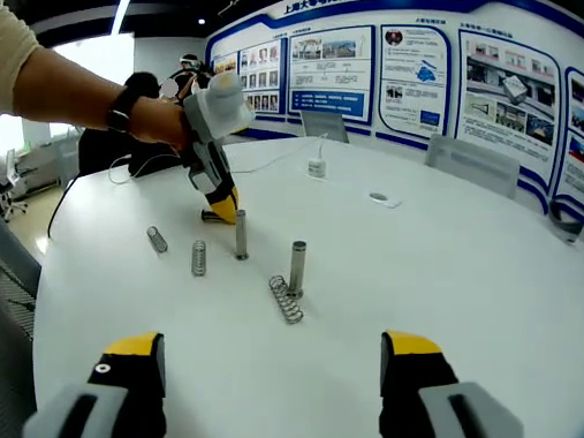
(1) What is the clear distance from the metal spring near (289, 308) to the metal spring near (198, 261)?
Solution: 69 millimetres.
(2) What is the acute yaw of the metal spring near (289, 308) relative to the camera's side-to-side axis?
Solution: 69°.
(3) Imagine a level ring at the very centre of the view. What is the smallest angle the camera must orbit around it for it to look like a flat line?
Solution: 26°.
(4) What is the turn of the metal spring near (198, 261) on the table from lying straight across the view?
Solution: 74°.
